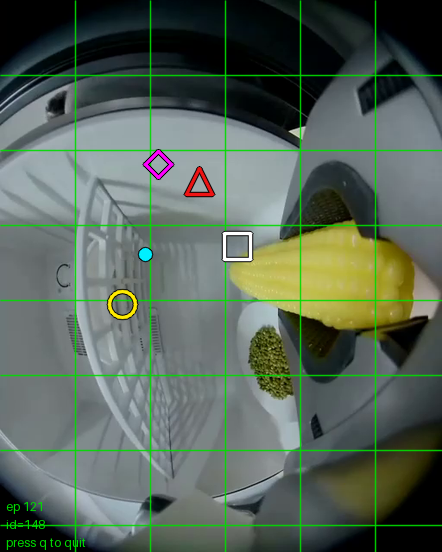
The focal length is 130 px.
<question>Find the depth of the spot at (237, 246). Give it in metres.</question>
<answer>0.229</answer>
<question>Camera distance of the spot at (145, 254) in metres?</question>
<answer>0.218</answer>
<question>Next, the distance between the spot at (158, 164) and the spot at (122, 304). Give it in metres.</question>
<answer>0.121</answer>
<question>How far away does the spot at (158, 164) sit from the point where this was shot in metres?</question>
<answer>0.062</answer>
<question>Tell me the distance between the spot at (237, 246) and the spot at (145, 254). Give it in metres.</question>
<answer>0.167</answer>
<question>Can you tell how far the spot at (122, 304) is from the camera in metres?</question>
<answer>0.107</answer>
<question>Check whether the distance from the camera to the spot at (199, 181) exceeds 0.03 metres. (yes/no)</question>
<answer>Yes.</answer>
